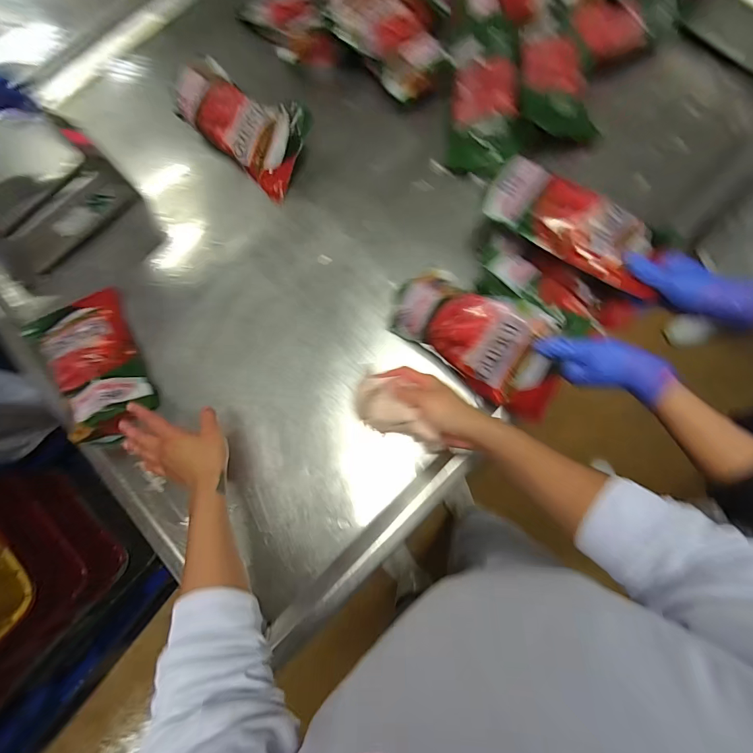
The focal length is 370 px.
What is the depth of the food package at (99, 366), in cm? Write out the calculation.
Edges: (53, 310), (116, 440)
Actual span ≈ 23.9 cm
Span in the image = sqrt((116 - 53)^2 + (440 - 310)^2) = 144 px
Depth = focal length * actual span / span in the image = 370 * 23.9 / 144 = 61.4 cm
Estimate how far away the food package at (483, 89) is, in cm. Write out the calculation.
Edges: (483, 0), (482, 179)
Actual span ≈ 31.9 cm
Span in the image = sqrt((483 - 482)^2 + (179 - 0)^2) = 179 px
Depth = focal length * actual span / span in the image = 370 * 31.9 / 179 = 65.9 cm
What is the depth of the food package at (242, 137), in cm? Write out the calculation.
Edges: (175, 89), (300, 156)
Actual span ≈ 25.4 cm
Span in the image = sqrt((300 - 175)^2 + (156 - 89)^2) = 142 px
Depth = focal length * actual span / span in the image = 370 * 25.4 / 142 = 66.2 cm
